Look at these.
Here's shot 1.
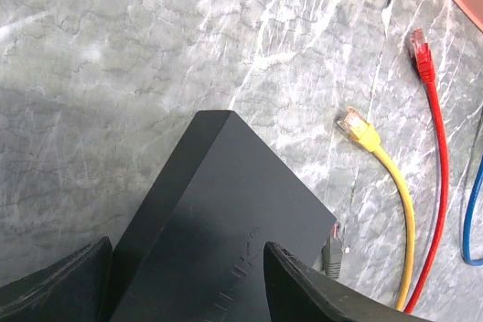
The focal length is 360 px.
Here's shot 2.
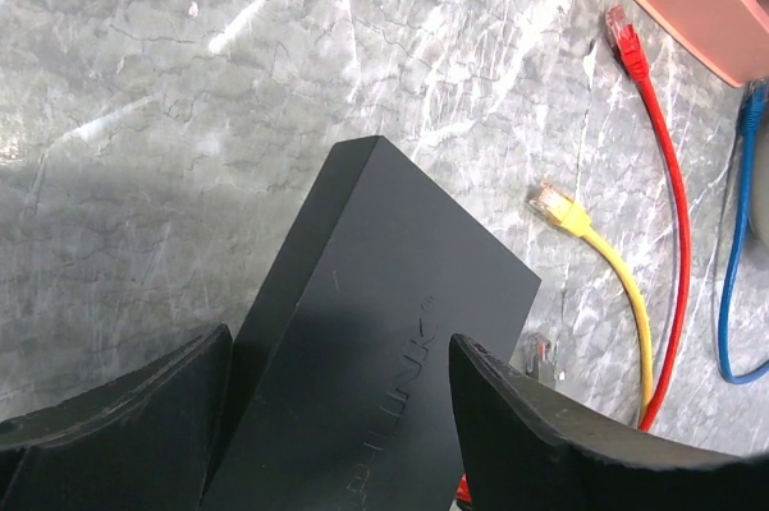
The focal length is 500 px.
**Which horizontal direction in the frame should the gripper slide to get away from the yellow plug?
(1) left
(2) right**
(1)

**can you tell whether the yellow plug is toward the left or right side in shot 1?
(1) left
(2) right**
(2)

